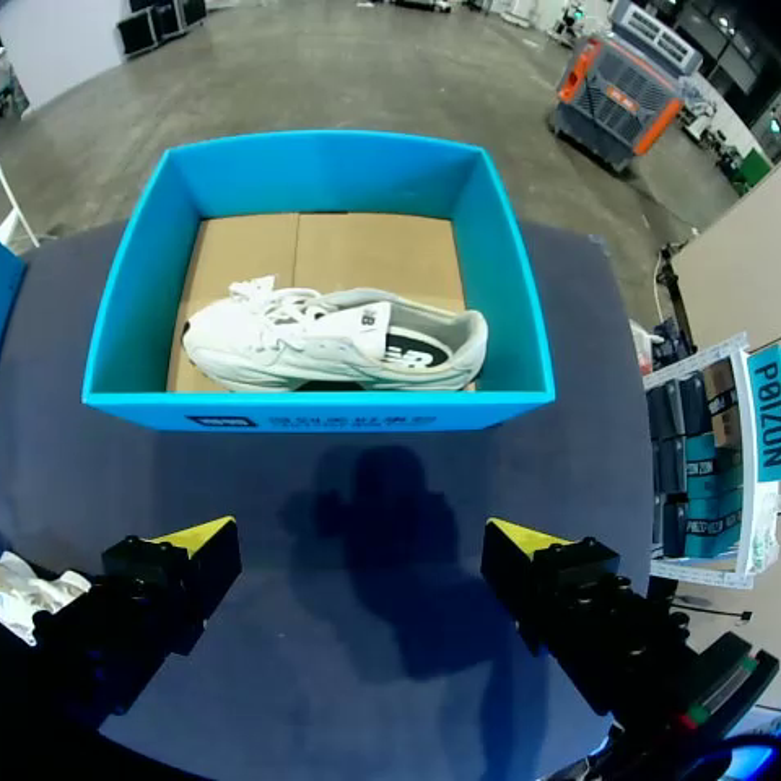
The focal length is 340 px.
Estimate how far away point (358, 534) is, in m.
0.334
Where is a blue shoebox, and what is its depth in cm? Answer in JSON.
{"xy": [301, 171], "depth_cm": 33.5}
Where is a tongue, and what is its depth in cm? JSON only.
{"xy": [363, 324], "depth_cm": 26.4}
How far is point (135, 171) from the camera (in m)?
1.386
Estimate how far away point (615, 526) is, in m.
0.357
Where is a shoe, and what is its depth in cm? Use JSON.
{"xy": [266, 337], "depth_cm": 27.8}
